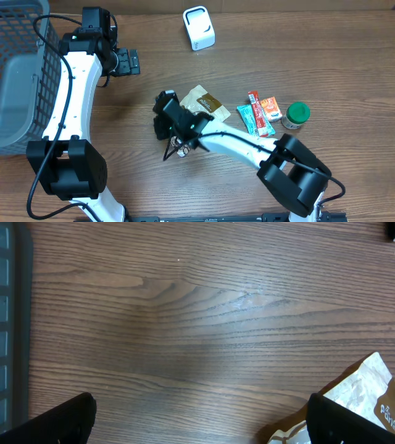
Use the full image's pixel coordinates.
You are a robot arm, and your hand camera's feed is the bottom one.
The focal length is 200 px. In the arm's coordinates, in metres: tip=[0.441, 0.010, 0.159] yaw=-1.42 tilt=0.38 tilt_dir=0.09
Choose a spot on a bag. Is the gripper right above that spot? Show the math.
Bag: at (370, 388)
Going straight down, the gripper lands at: (194, 350)
Offset right in the image ≈ 0.240 m
Offset up in the image ≈ -0.053 m
Image right, in the arm's axes = (cos(yaw), sin(yaw)) = (cos(-1.42), sin(-1.42)) = (0.150, -0.989)
Image up, in the arm's axes = (-sin(yaw), cos(yaw)) = (0.989, 0.150)
Move = offset right × image right + offset up × image up = 0.240 × (0.150, -0.989) + (-0.053) × (0.989, 0.150) = (-0.016, -0.245) m
New position = tip + move = (0.441, 0.010) + (-0.016, -0.245) = (0.425, -0.235) m
Distance to move = √((-0.016)² + (-0.245)²) = 0.246 m
Lined up (within 0.02 m)? 0.246 ≥ 0.02, so no
